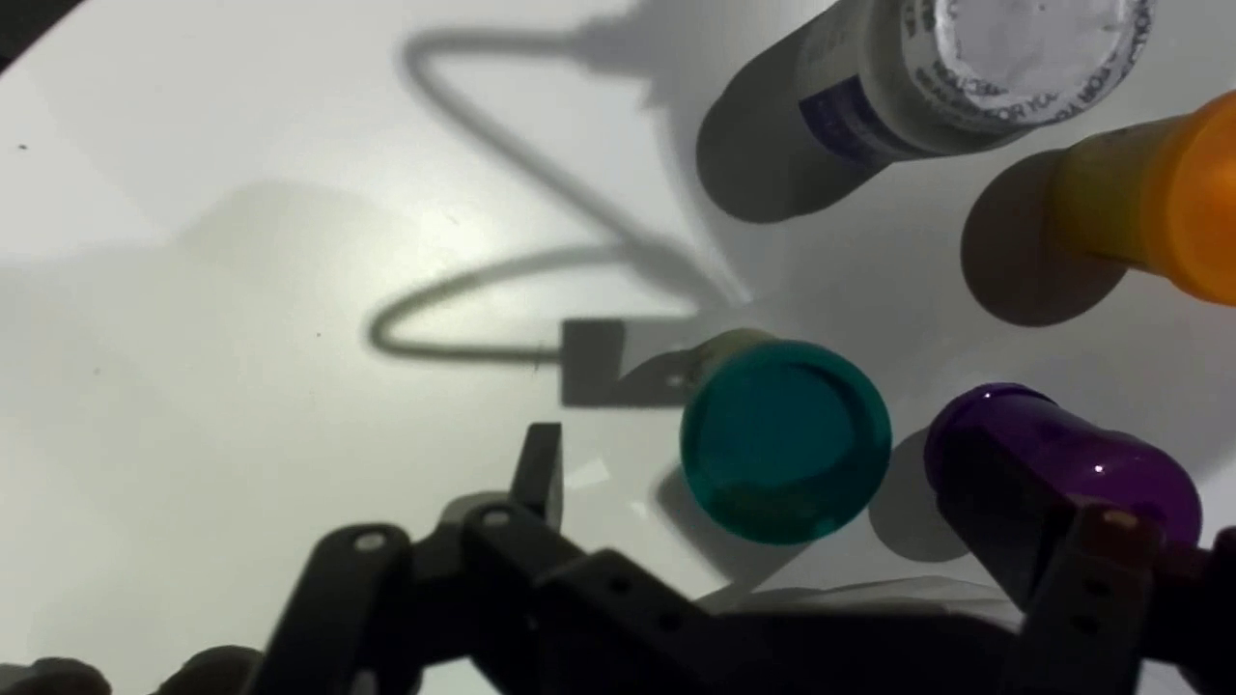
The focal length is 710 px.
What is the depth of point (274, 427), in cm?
22.5
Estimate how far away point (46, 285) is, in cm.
21.3
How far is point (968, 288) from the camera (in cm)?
21.9
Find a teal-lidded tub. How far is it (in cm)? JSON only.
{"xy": [786, 441], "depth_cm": 17.6}
